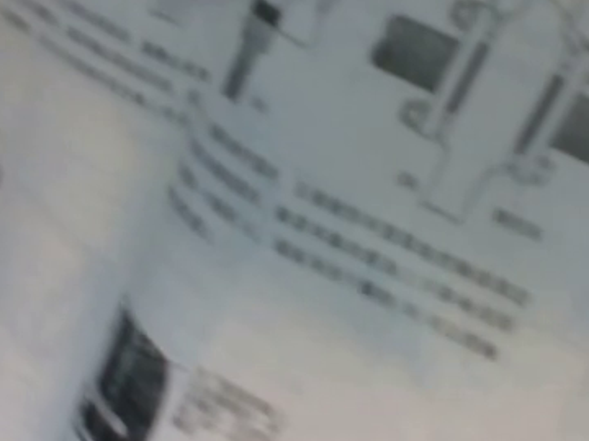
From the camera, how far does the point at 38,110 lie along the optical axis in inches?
9.34

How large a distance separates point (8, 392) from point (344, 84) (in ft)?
0.393

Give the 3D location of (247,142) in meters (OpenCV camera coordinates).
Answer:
(-0.009, -0.015, 0.191)

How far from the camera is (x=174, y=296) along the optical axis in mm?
200

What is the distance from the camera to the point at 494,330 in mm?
163

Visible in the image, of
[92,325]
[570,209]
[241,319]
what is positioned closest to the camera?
[570,209]

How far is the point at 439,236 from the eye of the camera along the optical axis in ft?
0.544

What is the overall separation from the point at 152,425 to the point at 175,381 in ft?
0.037

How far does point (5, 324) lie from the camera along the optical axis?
9.57 inches

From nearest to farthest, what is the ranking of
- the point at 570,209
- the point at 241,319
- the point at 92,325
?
the point at 570,209 < the point at 241,319 < the point at 92,325

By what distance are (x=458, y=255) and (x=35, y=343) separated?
0.382ft

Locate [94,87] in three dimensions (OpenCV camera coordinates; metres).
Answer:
(-0.045, -0.030, 0.226)

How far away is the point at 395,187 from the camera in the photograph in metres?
0.170

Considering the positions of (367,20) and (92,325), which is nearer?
(367,20)

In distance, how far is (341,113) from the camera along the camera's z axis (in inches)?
6.98

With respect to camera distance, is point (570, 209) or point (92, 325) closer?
point (570, 209)

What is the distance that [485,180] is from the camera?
6.37 inches

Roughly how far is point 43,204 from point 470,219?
0.113 m

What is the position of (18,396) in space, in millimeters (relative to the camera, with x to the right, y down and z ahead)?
(-66, 42, 239)

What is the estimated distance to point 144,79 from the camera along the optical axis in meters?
0.216

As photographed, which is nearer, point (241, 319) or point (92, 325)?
point (241, 319)

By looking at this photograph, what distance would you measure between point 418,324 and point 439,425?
0.018 metres

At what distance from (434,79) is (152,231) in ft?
0.246
